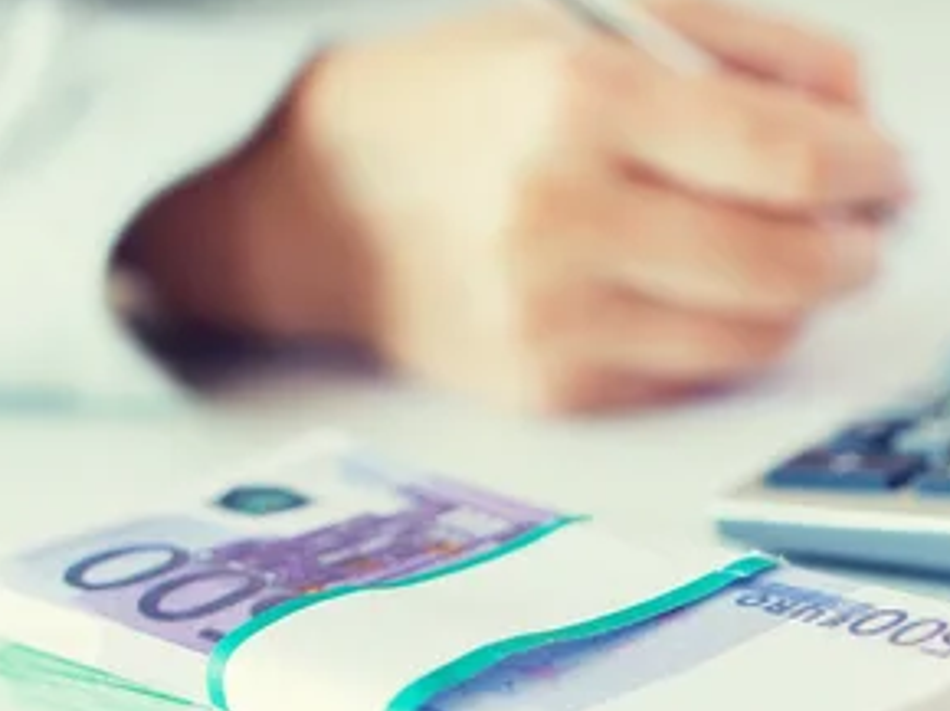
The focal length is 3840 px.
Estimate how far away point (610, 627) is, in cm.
60.1
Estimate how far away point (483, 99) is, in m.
0.814
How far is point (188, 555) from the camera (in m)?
0.639
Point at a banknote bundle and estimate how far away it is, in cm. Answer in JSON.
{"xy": [493, 643], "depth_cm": 59.1}
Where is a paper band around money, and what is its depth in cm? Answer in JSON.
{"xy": [437, 637], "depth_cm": 59.5}
